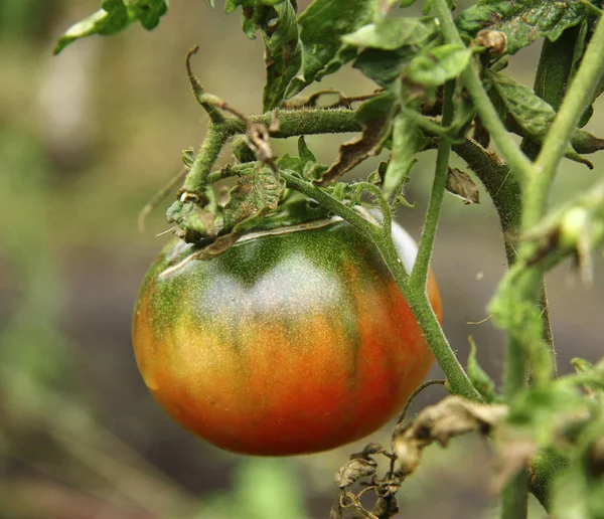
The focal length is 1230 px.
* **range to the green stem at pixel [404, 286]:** 298 mm.
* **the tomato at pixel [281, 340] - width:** 82 mm.
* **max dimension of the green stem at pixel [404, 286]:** 72 mm.
